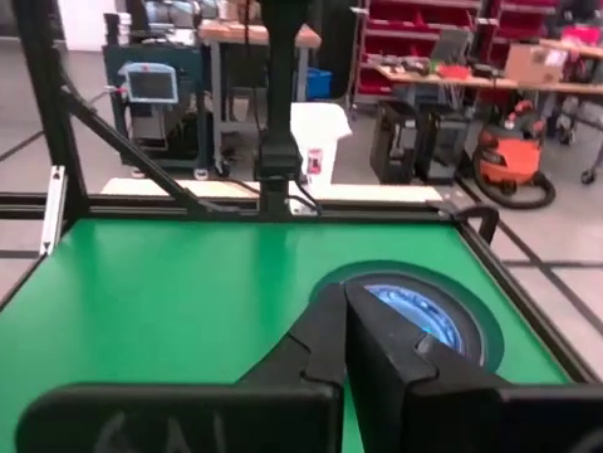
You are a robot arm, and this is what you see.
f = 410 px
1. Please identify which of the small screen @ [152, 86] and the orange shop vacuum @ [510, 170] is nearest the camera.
Should be the small screen.
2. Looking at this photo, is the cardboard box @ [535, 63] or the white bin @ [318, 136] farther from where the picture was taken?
That would be the cardboard box.
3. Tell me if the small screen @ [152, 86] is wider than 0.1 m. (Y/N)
Y
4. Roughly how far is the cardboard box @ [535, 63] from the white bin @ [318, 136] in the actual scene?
Approximately 168.8 cm.
